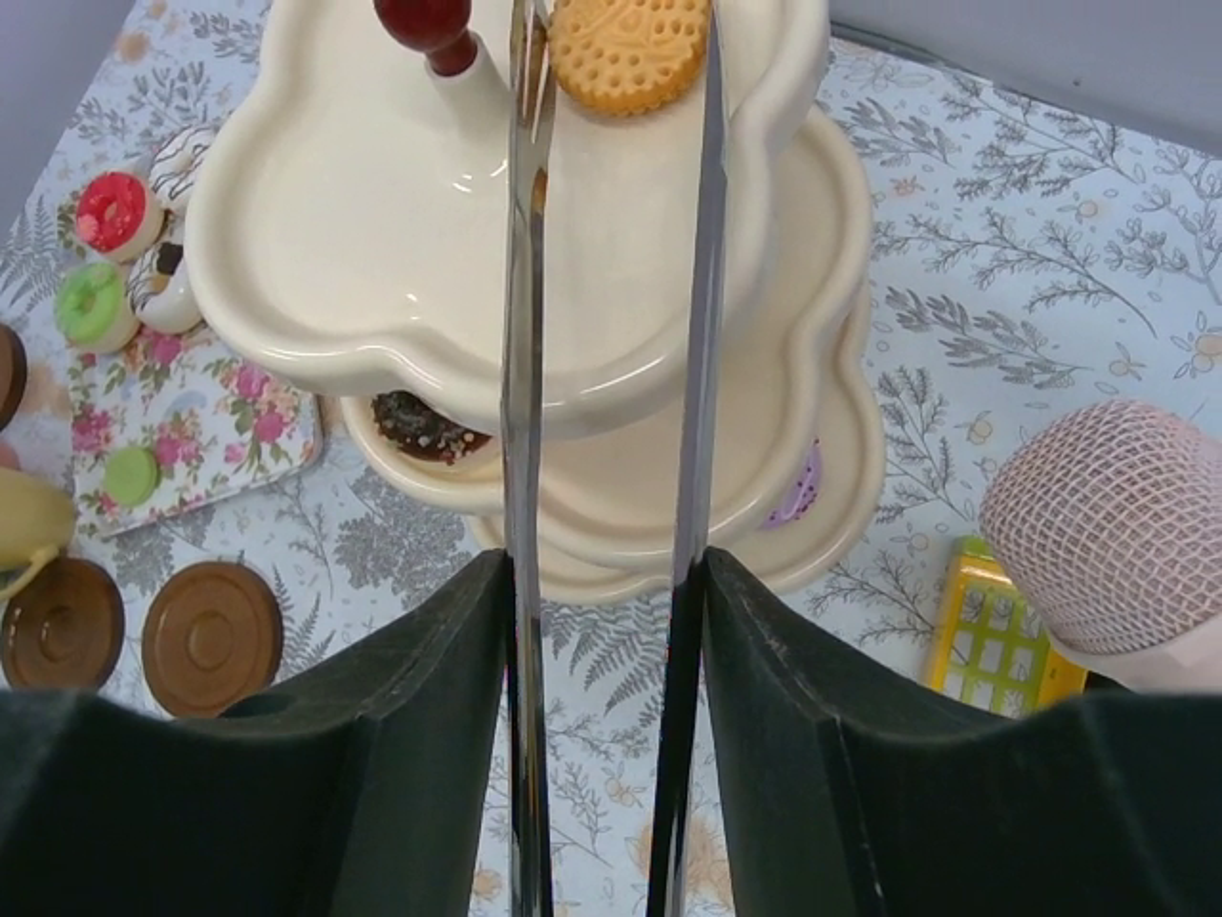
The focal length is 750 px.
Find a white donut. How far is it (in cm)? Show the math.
Location: (176, 163)
Edge pixels: (161, 203), (193, 127)
Apparent size = sqrt((193 - 161)**2 + (203 - 127)**2) = 82 px
Actual size ~ 6.2 cm
Distance = focal length * actual size / apparent size = 750 * 6.2 / 82 = 56.7 cm
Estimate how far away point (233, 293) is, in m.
0.22
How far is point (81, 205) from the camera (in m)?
0.57
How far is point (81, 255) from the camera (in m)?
0.61
